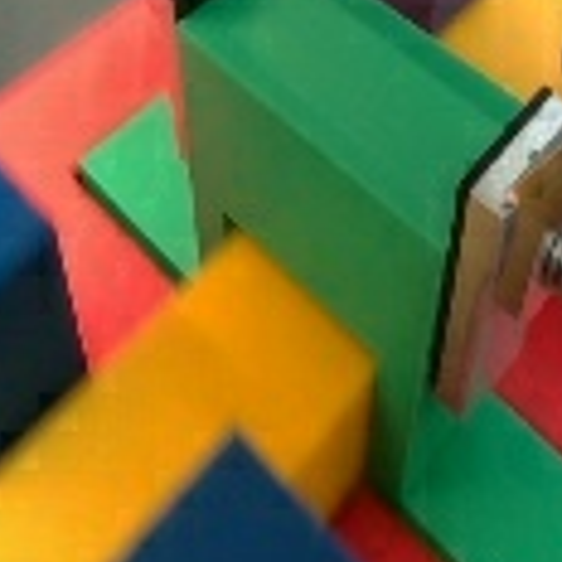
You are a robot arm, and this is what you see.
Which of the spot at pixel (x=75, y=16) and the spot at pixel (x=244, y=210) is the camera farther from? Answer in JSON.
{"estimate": "spot at pixel (x=75, y=16)"}
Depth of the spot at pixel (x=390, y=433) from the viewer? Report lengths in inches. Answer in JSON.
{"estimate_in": 5.6}
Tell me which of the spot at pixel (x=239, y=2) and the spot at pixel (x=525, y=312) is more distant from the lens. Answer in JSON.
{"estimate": "spot at pixel (x=239, y=2)"}
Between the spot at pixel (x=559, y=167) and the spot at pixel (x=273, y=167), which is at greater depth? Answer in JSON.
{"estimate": "spot at pixel (x=273, y=167)"}
